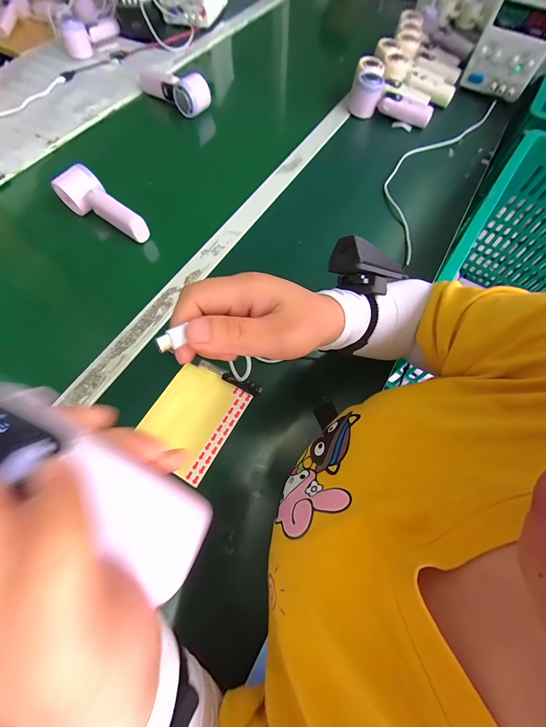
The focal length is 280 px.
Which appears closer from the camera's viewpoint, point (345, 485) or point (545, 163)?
point (345, 485)

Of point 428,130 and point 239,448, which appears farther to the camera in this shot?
point 428,130

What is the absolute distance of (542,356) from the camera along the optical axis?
0.177m

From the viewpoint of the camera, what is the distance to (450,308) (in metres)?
0.256

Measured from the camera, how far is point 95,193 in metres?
0.427

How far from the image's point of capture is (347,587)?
0.172 meters

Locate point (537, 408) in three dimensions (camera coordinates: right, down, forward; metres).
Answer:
(0.161, 0.028, 0.168)

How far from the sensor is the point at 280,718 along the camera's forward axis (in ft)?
0.536

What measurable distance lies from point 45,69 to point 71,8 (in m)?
0.228

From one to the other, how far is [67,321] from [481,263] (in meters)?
1.103

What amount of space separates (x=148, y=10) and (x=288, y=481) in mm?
1181

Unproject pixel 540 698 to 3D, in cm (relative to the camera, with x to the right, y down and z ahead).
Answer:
(11.3, 14.2, 11.7)

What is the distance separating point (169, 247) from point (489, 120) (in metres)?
0.752

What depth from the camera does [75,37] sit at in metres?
0.661

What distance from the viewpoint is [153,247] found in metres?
0.464

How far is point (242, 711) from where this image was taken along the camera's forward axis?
0.189 metres

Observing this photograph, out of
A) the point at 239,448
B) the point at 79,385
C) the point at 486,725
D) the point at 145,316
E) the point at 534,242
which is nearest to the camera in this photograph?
the point at 486,725

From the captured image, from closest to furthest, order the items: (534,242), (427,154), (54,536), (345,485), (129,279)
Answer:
(54,536)
(345,485)
(427,154)
(534,242)
(129,279)

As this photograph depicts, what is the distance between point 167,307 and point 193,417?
6.62 inches

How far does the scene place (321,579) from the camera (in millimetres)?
183

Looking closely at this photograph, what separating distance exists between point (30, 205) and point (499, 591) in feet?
3.737

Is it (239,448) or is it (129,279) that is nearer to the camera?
(239,448)

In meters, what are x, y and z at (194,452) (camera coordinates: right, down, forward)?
(-0.091, 0.102, 0.318)
